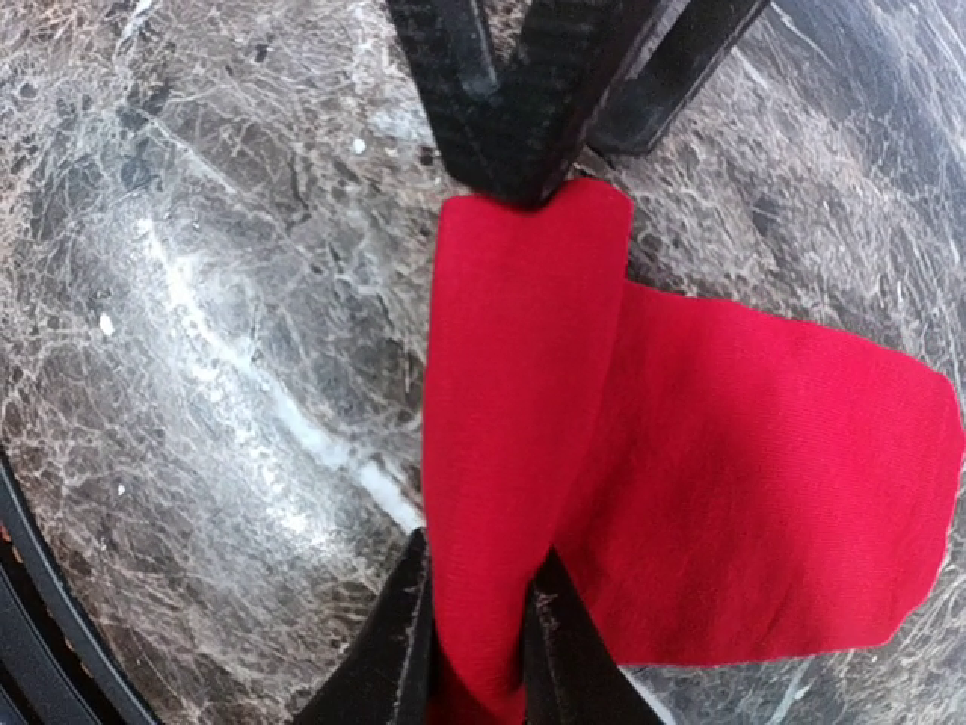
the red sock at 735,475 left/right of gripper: Right.
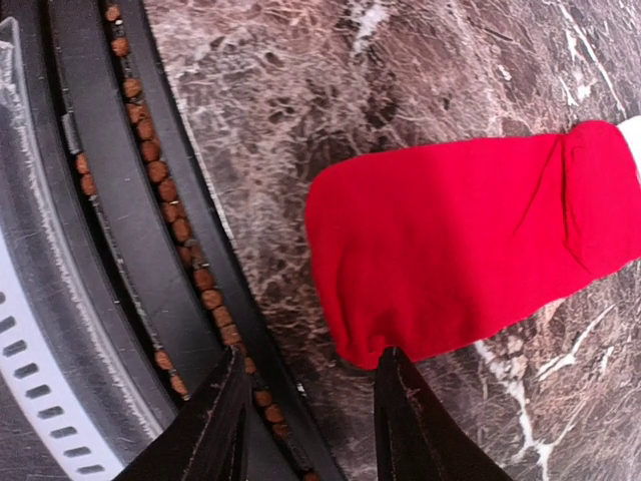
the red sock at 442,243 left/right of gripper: Right.
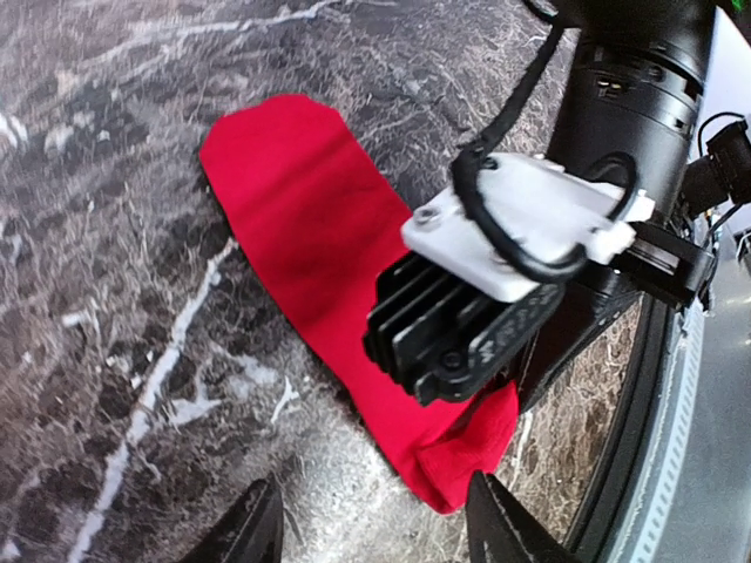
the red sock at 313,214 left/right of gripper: Left.
